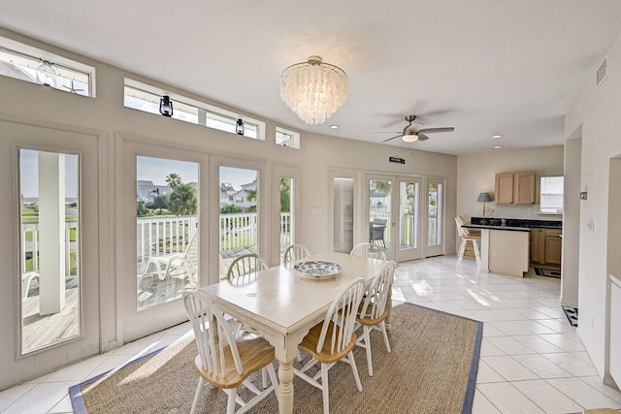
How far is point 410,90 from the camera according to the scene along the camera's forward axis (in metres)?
2.78

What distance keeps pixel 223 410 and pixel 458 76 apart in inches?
133

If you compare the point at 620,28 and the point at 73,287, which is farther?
the point at 73,287

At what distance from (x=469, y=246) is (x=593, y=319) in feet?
12.9

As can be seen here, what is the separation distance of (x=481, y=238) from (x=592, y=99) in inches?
133

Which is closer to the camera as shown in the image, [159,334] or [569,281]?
[159,334]

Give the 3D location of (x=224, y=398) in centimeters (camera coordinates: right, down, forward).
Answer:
(-62, 139, 186)

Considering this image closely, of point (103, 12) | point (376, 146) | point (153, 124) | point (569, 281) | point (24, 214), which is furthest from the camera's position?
point (376, 146)

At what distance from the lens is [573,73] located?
2361 mm

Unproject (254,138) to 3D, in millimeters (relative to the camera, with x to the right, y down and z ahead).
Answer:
(-788, -973, 3627)

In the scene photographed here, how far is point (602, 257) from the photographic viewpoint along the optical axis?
209cm

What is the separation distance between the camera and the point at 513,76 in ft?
8.03

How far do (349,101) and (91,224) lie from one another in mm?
2919

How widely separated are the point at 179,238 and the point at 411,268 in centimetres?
452

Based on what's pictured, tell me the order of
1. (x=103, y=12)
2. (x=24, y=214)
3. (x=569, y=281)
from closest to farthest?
(x=103, y=12), (x=24, y=214), (x=569, y=281)

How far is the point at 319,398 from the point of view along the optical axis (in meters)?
1.84

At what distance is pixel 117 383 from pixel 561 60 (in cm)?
443

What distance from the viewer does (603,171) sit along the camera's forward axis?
2084mm

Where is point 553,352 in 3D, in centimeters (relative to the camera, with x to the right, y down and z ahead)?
(229, 137, 243)

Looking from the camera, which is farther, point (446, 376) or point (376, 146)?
point (376, 146)

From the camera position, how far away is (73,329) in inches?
87.2

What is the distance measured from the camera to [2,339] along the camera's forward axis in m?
1.87

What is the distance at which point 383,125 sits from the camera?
409 cm
